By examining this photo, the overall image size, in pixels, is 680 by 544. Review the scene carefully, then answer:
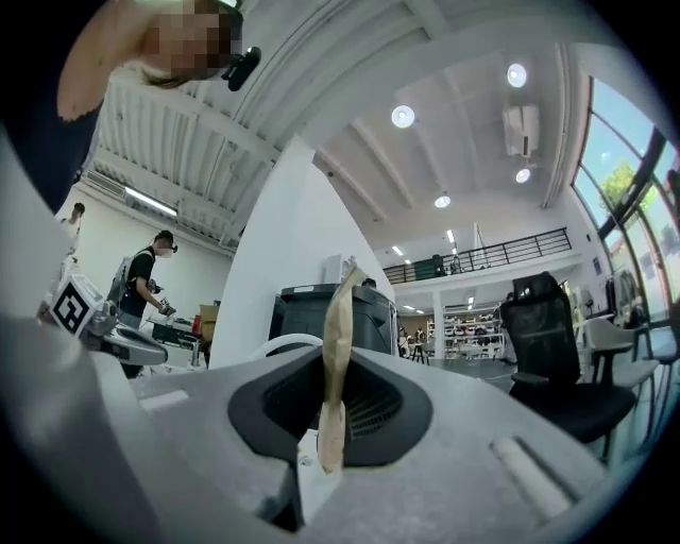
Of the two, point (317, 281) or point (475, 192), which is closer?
point (317, 281)

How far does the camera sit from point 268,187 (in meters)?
0.893

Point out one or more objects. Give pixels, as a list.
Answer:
- tan toothbrush (339, 320)

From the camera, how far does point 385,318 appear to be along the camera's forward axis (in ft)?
2.184

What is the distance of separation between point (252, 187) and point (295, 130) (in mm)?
946

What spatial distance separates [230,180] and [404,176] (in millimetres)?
5181

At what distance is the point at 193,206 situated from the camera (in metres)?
2.086

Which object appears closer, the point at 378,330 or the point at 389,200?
the point at 378,330

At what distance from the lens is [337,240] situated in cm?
262.6

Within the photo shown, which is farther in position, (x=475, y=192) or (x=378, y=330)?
(x=475, y=192)

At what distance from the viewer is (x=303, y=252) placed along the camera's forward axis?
6.472 ft

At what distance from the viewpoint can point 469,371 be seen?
2.436 m

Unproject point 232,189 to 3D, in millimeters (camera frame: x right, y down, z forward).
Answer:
(-1628, -1235, 2049)

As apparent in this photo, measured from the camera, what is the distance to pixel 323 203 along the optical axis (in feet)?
8.476

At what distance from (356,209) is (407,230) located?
7.215ft

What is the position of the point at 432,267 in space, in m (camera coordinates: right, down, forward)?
(3.272, -0.103, 5.103)

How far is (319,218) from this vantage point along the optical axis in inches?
93.78

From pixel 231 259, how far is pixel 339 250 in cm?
308.7
